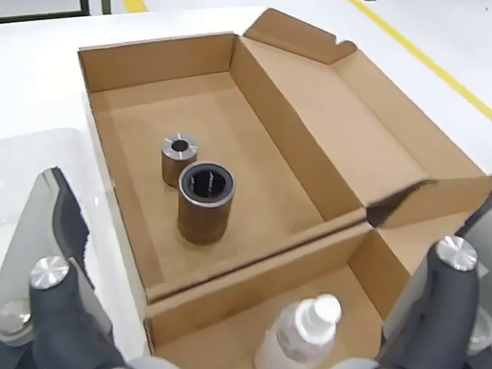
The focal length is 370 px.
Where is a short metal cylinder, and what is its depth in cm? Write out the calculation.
Position in the image: (205, 186)
Endpoints: (205, 244), (206, 163)
Span in pixels = sqrt((206 - 205)^2 + (244 - 163)^2) = 81 px
True span ≈ 8.0 cm
Depth = focal length * true span / span in pixels = 370 * 8.0 / 81 = 36.5 cm
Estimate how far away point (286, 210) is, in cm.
41.2
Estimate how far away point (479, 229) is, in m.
0.086
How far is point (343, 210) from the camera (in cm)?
38.2
